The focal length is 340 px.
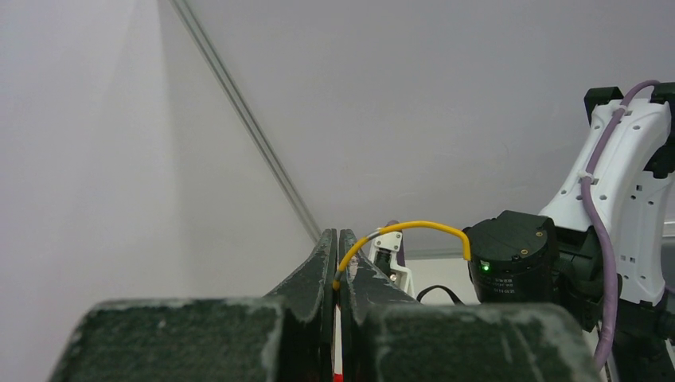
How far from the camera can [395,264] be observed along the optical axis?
26.8 centimetres

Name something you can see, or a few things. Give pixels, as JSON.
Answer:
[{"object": "yellow cable", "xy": [407, 225]}]

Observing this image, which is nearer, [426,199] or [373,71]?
[373,71]

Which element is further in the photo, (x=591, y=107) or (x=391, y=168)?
(x=391, y=168)

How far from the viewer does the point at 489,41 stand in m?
0.646

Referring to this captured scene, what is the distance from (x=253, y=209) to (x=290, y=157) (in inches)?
7.19

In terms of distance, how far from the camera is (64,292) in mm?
557

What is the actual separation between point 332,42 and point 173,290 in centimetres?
63.2

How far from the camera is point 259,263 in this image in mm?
932

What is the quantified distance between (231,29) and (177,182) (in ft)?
1.273

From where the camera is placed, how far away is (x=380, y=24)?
0.697 m

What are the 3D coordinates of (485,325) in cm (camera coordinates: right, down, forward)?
(1.3, 1.2, 3.2)

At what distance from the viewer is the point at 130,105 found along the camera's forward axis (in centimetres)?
67.9

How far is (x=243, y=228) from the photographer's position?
2.948 feet

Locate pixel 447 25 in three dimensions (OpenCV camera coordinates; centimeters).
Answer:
(20.1, -31.9, 65.5)

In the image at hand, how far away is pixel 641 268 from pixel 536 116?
1.150ft

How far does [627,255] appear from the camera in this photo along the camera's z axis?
18.21 inches

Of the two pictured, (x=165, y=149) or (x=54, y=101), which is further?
(x=165, y=149)
